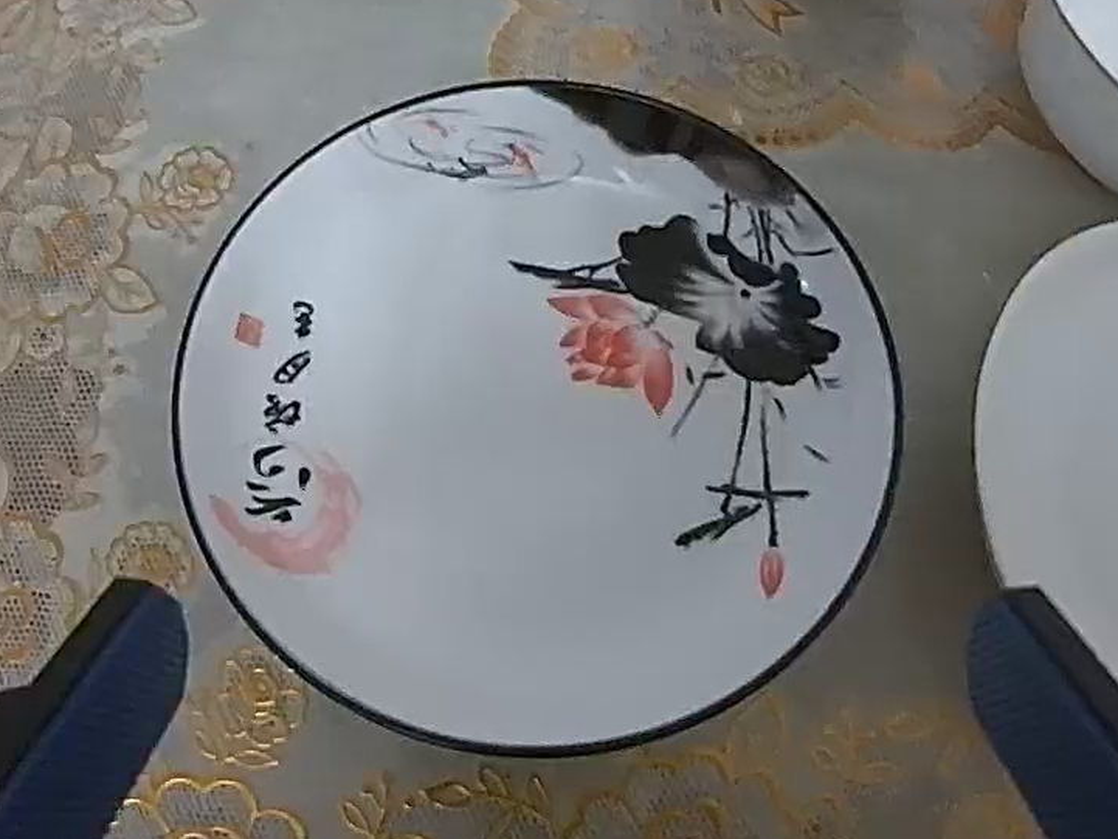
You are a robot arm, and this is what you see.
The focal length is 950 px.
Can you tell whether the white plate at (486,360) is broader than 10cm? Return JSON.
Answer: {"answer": true}
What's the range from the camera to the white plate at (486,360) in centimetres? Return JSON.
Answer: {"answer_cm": 25.3}
